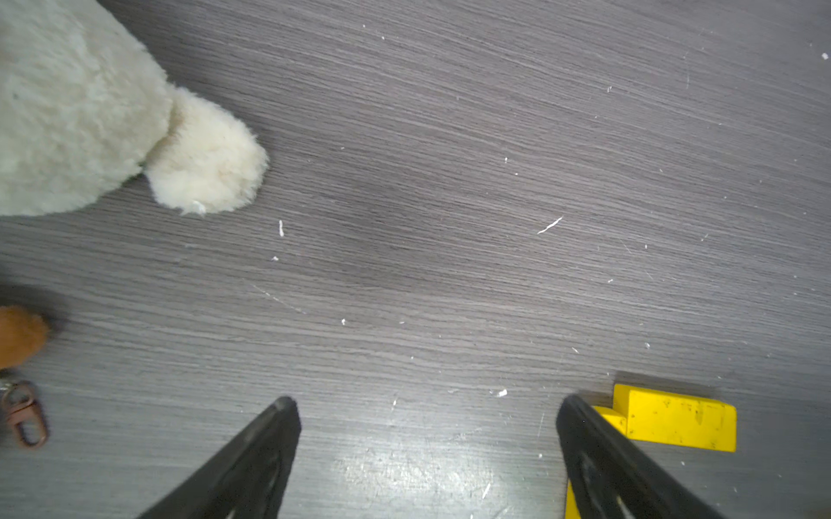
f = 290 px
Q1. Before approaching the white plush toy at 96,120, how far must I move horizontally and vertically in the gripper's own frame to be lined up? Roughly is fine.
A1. Left by 13 cm, up by 8 cm.

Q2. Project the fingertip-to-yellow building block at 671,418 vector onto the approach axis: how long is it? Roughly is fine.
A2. 7 cm.

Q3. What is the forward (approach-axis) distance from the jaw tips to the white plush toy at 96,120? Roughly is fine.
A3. 7 cm.

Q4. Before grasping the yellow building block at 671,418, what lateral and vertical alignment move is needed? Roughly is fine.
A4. Right by 17 cm, down by 10 cm.

